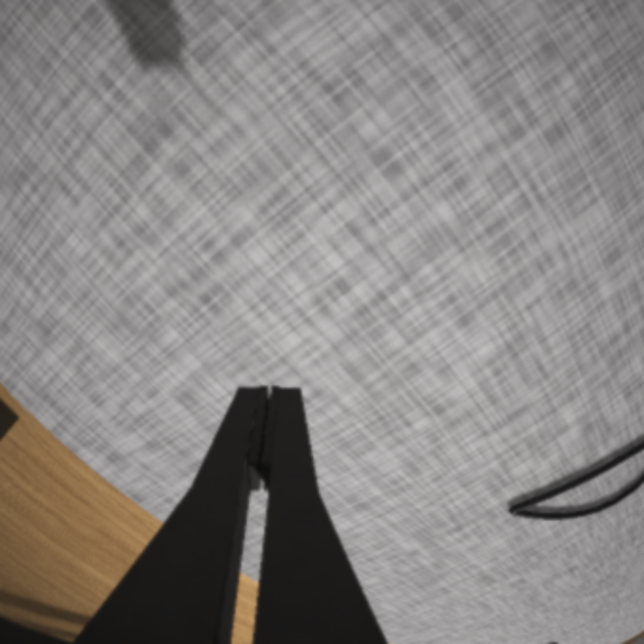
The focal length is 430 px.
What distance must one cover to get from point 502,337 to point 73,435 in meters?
0.218

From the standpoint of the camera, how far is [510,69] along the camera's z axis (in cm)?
12.1

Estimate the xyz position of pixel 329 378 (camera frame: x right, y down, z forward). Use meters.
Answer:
(0.003, 0.024, 0.179)

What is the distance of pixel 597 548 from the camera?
0.855ft

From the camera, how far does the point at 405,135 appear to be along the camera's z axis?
134mm

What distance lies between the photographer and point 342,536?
0.232 metres

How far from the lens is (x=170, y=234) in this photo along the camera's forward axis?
150mm

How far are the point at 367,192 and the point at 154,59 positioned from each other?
0.089 metres

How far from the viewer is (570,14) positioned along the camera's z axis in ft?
0.359

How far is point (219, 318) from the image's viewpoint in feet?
0.544

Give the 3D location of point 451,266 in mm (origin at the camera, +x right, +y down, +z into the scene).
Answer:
(49, -20, 156)

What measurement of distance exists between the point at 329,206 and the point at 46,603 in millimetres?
2860

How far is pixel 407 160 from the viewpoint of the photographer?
0.452ft

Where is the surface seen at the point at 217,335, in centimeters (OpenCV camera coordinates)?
(-4.2, 0.6, 16.9)

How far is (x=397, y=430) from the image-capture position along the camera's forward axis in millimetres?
192
